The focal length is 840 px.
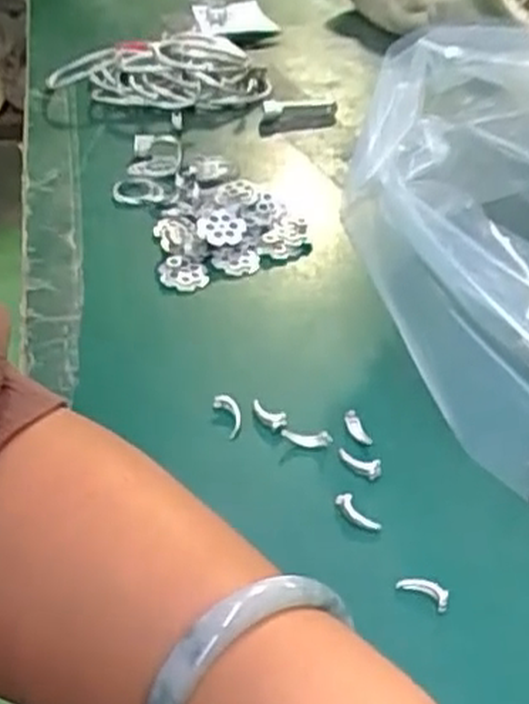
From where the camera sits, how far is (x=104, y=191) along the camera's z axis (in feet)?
1.61

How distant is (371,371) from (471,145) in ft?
0.39

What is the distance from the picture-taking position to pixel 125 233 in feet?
1.54

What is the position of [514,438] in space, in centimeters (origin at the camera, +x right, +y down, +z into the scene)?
(10.8, 3.8, 36.6)

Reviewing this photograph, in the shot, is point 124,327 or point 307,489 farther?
point 124,327

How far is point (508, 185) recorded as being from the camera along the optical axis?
1.447 feet

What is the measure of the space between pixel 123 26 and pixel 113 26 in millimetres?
17

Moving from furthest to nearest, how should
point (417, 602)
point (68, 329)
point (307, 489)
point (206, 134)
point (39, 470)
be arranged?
1. point (206, 134)
2. point (68, 329)
3. point (307, 489)
4. point (417, 602)
5. point (39, 470)

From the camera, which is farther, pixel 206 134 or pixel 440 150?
pixel 206 134

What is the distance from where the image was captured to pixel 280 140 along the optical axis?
22.12 inches

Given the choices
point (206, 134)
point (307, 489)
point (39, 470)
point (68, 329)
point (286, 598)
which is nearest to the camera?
point (286, 598)

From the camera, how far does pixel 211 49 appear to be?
0.59 metres

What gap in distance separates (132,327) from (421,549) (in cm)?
18.5

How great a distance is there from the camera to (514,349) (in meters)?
0.40

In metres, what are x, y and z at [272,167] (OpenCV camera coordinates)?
(0.005, -0.116, 0.538)

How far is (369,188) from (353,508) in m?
0.17

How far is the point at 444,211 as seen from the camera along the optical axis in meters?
0.42

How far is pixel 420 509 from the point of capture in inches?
13.19

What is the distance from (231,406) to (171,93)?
0.29m

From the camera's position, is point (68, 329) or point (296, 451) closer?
point (296, 451)

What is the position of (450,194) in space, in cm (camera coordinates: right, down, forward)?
(9.0, -7.7, 42.0)

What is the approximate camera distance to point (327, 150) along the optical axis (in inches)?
21.94

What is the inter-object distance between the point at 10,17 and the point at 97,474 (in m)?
1.71
